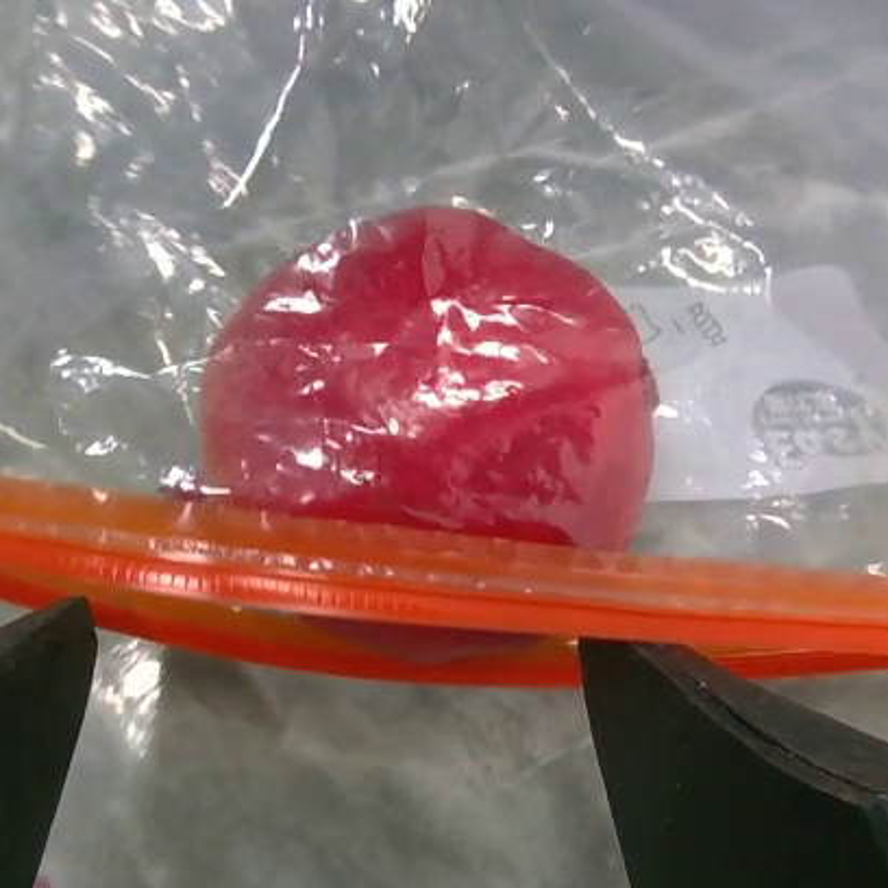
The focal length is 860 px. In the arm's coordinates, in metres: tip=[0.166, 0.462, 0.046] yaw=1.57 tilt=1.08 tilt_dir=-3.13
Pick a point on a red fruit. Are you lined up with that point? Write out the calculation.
Red fruit: at (429, 371)
Where the gripper would land if lowered straight down: (332, 624)
Offset right in the image ≈ 0.016 m
Offset up in the image ≈ 0.037 m
Image right, in the arm's axes = (cos(yaw), sin(yaw)) = (cos(1.57), sin(1.57)) = (0.001, 1.000)
Image up, in the arm's axes = (-sin(yaw), cos(yaw)) = (-1.000, 0.001)
Move = offset right · image right + offset up · image up = 0.016 · (0.001, 1.000) + 0.037 · (-1.000, 0.001) = (-0.037, 0.016) m
Goal = tip + move = (0.166, 0.462) + (-0.037, 0.016) = (0.129, 0.478) m
Distance to move = √((-0.037)² + 0.016²) = 0.040 m
Lined up (within 0.02 m)? 0.040 ≥ 0.02, so no
